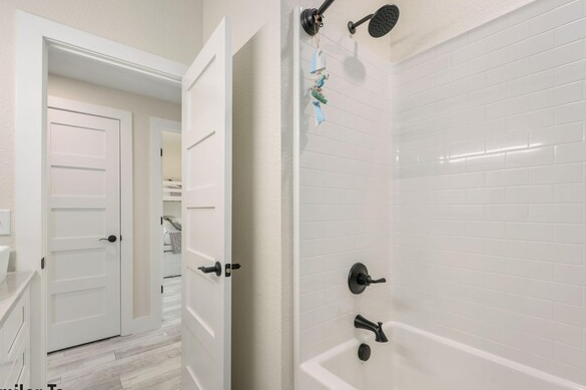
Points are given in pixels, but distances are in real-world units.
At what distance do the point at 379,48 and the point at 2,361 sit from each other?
6.82 feet

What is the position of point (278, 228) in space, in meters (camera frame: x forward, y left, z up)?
(1.13, 0.06, -0.14)

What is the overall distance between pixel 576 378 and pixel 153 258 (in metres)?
2.92

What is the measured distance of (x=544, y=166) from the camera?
1079 mm

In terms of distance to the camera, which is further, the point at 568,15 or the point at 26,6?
the point at 26,6

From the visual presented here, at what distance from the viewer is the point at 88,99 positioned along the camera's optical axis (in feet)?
7.57

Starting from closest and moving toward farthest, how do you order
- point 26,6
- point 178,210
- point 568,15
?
point 568,15, point 26,6, point 178,210

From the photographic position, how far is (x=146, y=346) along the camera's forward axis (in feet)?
7.27

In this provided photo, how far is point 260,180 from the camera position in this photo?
125cm

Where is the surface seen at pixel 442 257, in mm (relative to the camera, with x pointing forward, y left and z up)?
(1365, -775, -324)

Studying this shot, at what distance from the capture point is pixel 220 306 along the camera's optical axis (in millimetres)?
1125

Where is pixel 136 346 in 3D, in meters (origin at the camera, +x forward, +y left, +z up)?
(2.21, 1.35, -1.31)

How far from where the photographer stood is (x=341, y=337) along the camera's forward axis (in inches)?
49.2

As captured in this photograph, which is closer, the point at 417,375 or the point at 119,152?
the point at 417,375

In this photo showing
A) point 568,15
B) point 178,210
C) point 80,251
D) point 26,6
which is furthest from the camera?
point 178,210

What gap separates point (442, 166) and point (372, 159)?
35cm

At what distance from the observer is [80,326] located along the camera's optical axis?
222cm

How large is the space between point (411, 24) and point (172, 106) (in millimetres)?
2272

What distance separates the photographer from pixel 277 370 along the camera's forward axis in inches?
43.6

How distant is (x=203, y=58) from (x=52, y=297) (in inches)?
91.4

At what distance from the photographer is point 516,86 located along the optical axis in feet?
3.80

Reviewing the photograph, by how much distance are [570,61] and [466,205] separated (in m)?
0.66

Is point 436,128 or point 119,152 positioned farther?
point 119,152
